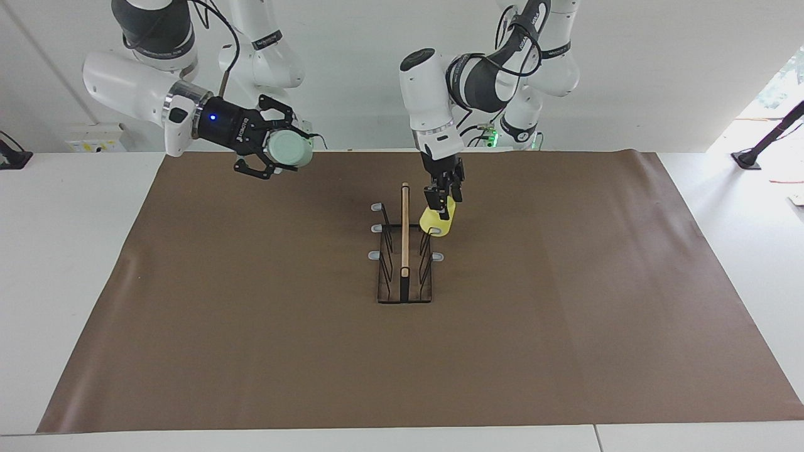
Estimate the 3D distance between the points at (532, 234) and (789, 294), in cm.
66.1
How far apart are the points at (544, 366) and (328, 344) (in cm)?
48.6
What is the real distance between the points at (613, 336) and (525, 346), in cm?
21.4
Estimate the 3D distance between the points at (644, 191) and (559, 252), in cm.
38.9
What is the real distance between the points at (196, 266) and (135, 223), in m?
0.245
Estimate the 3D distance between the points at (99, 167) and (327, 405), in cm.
101.7
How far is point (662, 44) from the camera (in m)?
1.658
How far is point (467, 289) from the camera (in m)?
0.966
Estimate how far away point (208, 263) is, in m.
0.992
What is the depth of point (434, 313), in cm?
92.8
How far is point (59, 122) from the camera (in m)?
1.823
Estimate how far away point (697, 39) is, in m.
1.650
